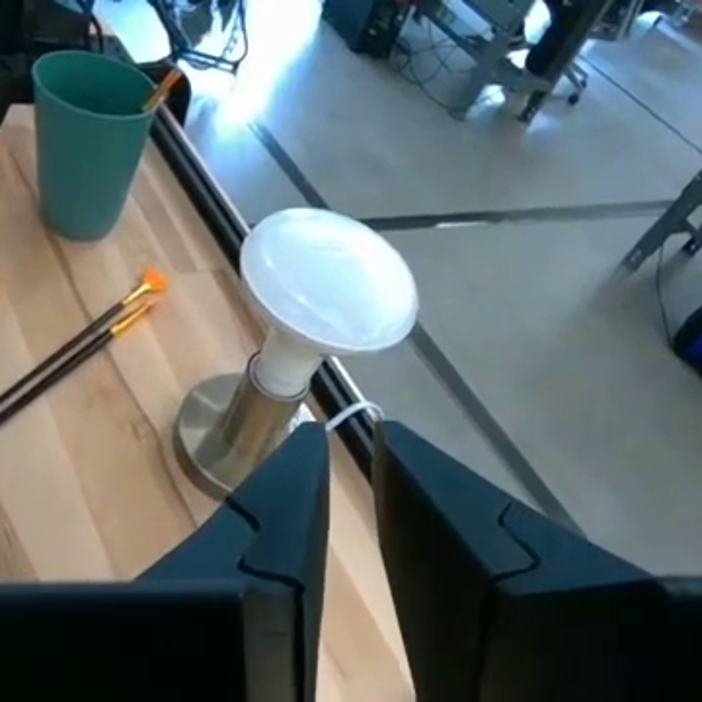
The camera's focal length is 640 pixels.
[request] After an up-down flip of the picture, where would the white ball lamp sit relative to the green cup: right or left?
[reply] right
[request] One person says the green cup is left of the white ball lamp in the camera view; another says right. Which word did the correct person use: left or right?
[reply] left
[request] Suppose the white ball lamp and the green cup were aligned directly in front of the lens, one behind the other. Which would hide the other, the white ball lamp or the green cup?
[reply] the white ball lamp
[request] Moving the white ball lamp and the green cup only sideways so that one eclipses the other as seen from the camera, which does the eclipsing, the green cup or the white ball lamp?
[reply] the white ball lamp
